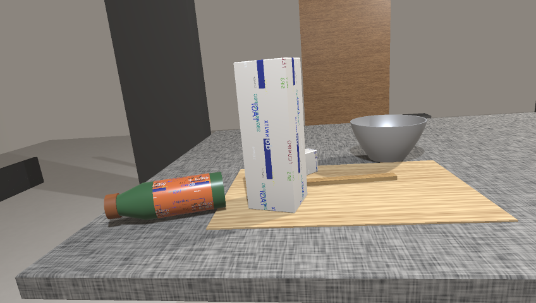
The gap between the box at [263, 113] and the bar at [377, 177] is 2.7 centimetres.
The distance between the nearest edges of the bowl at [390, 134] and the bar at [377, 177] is 5.7 centimetres.
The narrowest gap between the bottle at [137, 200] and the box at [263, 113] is 2.8 centimetres.
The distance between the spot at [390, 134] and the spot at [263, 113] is 23.9 centimetres.
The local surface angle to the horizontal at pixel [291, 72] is 90°.
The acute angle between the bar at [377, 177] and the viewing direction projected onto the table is 88°.
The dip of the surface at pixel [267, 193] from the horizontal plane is 90°.
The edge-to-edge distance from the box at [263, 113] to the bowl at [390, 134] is 15.0 centimetres.
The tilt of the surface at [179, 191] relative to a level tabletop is 56°.
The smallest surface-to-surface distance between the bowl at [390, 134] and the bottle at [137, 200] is 24.6 centimetres.
